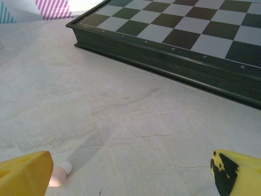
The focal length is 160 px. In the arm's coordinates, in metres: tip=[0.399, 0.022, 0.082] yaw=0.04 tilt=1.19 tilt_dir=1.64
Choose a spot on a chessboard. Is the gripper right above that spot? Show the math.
Chessboard: pixel (183, 32)
Going straight down, the gripper lands at: (138, 188)
Error right in the image ≈ 0.075 m
Error up in the image ≈ 0.182 m
Image right, in the arm's axes = (cos(yaw), sin(yaw)) = (cos(0.04), sin(0.04)) = (0.999, 0.040)
Image up, in the arm's axes = (-sin(yaw), cos(yaw)) = (-0.040, 0.999)
Move = error right × image right + error up × image up = 0.075 × (0.999, 0.040) + 0.182 × (-0.040, 0.999) = (0.068, 0.185) m
New position = tip + move = (0.399, 0.022) + (0.068, 0.185) = (0.467, 0.207) m
Distance to move = √(0.068² + 0.185²) = 0.197 m
Lined up (within 0.02 m)? 0.197 ≥ 0.02, so no
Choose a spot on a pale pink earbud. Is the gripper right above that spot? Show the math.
Pale pink earbud: pixel (61, 171)
Going straight down, the gripper lands at: (138, 188)
Error right in the image ≈ -0.073 m
Error up in the image ≈ 0.015 m
Image right, in the arm's axes = (cos(yaw), sin(yaw)) = (cos(0.04), sin(0.04)) = (0.999, 0.040)
Image up, in the arm's axes = (-sin(yaw), cos(yaw)) = (-0.040, 0.999)
Move = error right × image right + error up × image up = -0.073 × (0.999, 0.040) + 0.015 × (-0.040, 0.999) = (-0.074, 0.012) m
New position = tip + move = (0.399, 0.022) + (-0.074, 0.012) = (0.325, 0.034) m
Distance to move = √((-0.074)² + 0.012²) = 0.075 m
Lined up (within 0.02 m)? 0.075 ≥ 0.02, so no
